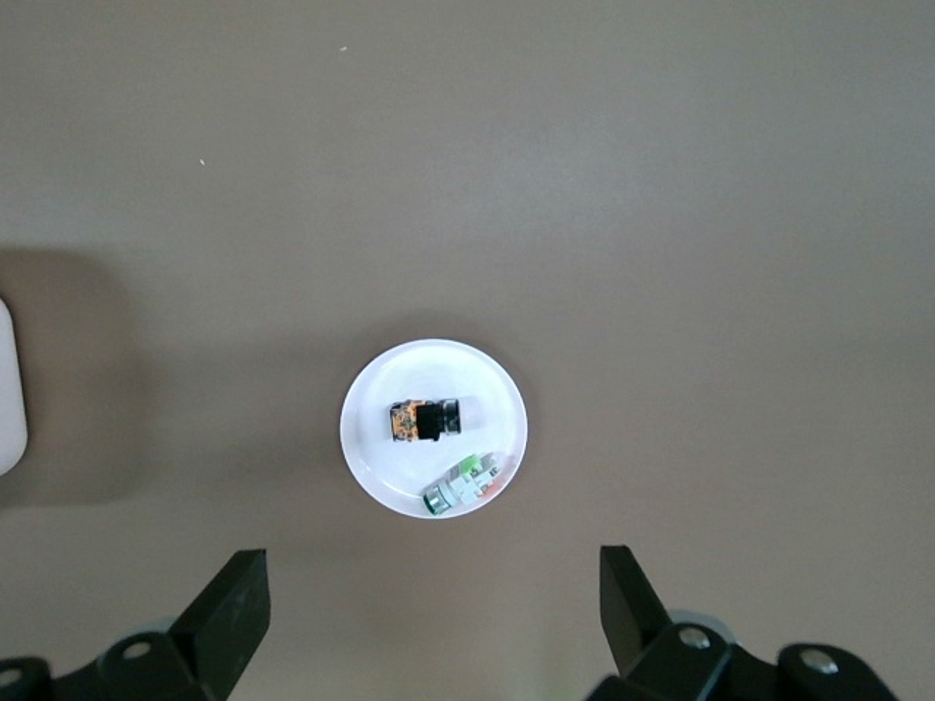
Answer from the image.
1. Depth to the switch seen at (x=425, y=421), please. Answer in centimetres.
53.9 centimetres
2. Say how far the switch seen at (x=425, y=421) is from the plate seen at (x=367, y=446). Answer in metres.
0.076 metres
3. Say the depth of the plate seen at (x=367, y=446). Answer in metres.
0.573 metres
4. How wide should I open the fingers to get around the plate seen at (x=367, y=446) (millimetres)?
185 millimetres
